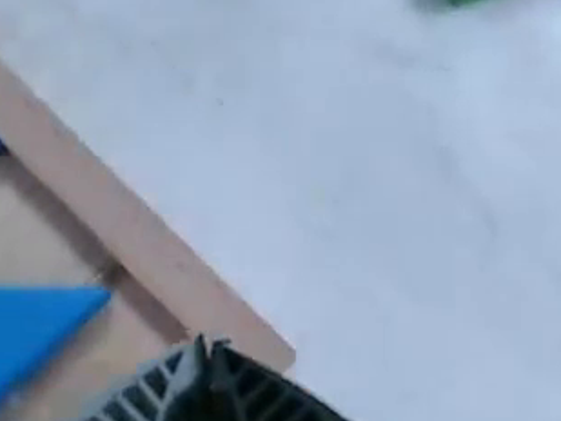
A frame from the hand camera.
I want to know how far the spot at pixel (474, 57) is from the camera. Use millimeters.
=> 163 mm.
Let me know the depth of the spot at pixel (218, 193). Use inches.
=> 6.0 in.
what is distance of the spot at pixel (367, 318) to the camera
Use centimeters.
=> 15.1 cm.
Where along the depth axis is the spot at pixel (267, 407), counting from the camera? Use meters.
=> 0.111 m.
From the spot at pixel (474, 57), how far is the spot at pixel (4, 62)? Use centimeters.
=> 9.0 cm.
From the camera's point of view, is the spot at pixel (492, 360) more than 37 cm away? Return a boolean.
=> False
